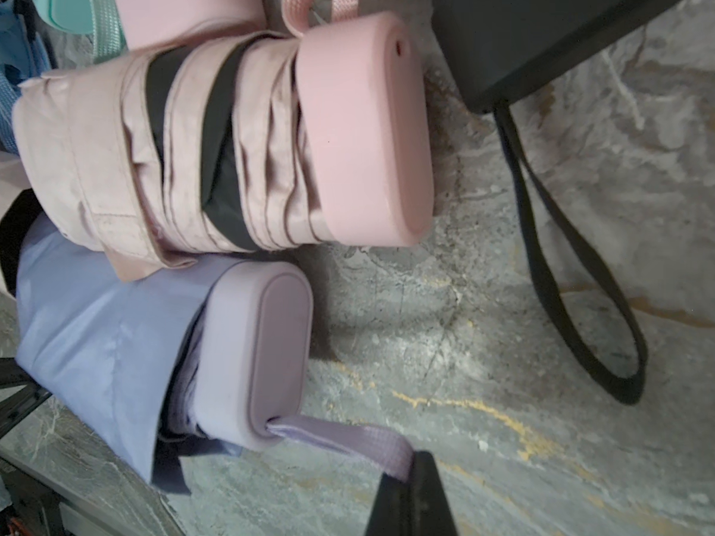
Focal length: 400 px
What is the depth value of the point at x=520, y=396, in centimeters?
Approx. 11.6cm
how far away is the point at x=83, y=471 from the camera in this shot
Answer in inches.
Approx. 12.8in
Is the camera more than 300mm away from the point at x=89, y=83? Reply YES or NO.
NO
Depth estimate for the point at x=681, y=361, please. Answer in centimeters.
Approx. 8.9cm
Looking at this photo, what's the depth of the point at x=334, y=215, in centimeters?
Approx. 10.8cm
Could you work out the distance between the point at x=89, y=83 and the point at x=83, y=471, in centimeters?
Approx. 28.9cm
